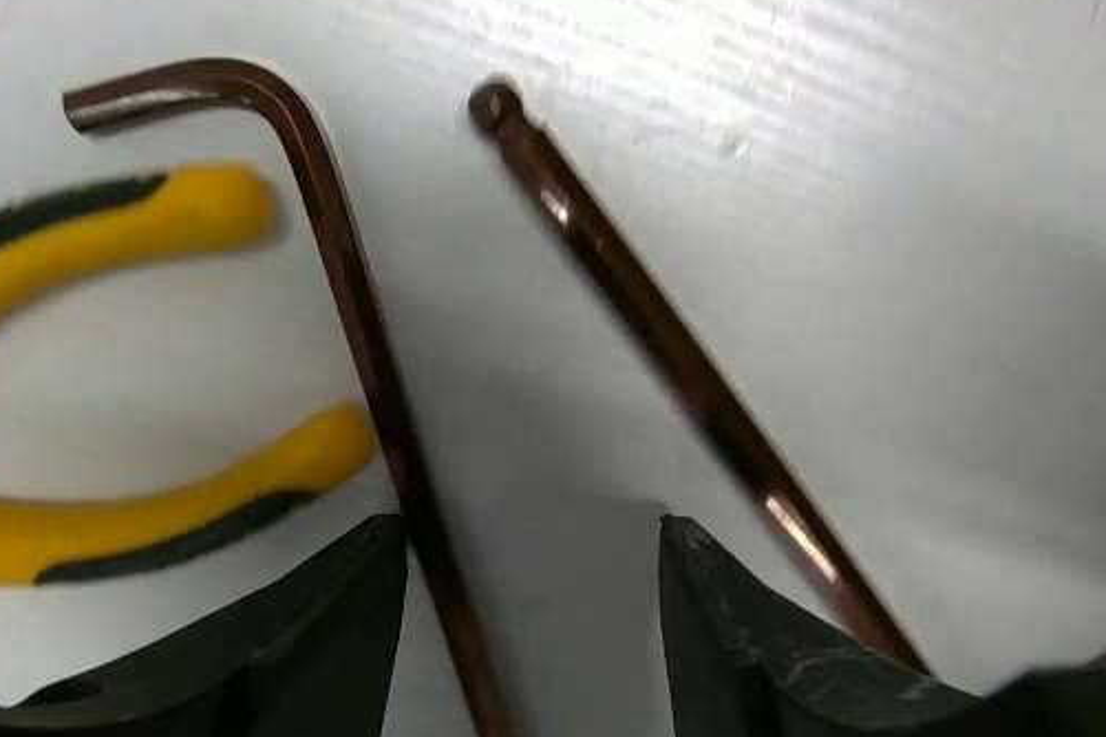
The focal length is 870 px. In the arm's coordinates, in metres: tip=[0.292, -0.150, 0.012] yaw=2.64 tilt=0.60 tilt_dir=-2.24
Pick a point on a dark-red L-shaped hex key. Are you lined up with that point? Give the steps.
Dark-red L-shaped hex key: at (374, 385)
Spot straight below the gripper: (527, 528)
Gap right in the image: about -0.024 m
Gap up in the image: about 0.027 m
Image right, in the arm's axes = (cos(yaw), sin(yaw)) = (cos(2.64), sin(2.64)) = (-0.877, 0.481)
Image up, in the arm's axes = (-sin(yaw), cos(yaw)) = (-0.481, -0.877)
Move = gap right * image right + gap up * image up = -0.024 * (-0.877, 0.481) + 0.027 * (-0.481, -0.877) = (0.008, -0.035) m
Target = tip + move = (0.292, -0.150) + (0.008, -0.035) = (0.300, -0.185) m
Length of the move = sqrt(0.008^2 + (-0.035)^2) = 0.036 m
Lined up (within 0.02 m)? 0.036 >= 0.02, so no
